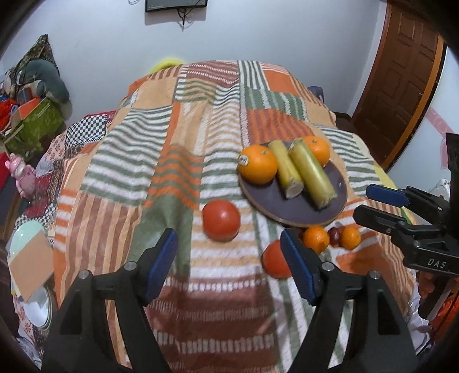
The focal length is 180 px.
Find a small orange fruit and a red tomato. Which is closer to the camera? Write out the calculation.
Small orange fruit: pixel (257, 163), depth ≈ 24.7 cm
Red tomato: pixel (220, 215), depth ≈ 20.1 cm
Compare the depths: 20.1 < 24.7
Closer to the camera: red tomato
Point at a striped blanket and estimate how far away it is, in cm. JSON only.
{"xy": [136, 171], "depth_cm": 26.7}
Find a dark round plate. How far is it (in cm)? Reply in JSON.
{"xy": [298, 211], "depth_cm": 24.6}
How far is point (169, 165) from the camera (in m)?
0.258
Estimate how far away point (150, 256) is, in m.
0.080
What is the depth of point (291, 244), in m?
0.095
